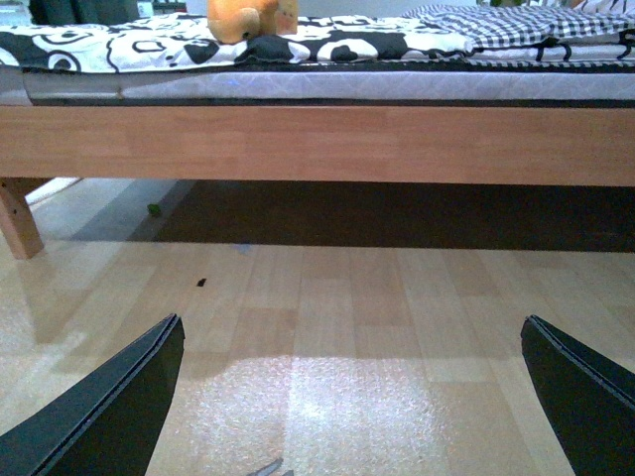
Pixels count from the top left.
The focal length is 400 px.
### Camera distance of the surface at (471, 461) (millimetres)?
Relative to the camera, the surface at (471, 461) sits at a depth of 591mm.

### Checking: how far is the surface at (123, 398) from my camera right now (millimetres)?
Looking through the camera, the surface at (123, 398) is about 74mm away.

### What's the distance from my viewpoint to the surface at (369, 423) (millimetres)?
The camera is separated from the surface at (369, 423) by 658mm.

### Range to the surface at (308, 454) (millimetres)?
The z-distance from the camera to the surface at (308, 454) is 610mm.

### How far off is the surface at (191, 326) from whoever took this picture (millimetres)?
The surface at (191, 326) lies at roughly 870mm from the camera.

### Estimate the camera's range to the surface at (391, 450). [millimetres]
The estimated depth of the surface at (391, 450) from the camera is 614mm.

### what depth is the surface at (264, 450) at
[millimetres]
In camera coordinates, the surface at (264, 450) has a depth of 614mm.

